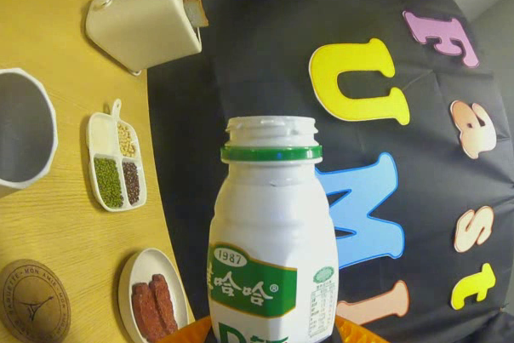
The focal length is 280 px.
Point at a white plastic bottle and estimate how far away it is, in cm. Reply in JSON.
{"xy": [272, 256], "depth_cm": 9.2}
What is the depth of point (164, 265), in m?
0.543
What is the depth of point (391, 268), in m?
0.884
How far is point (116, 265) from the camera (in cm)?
40.6
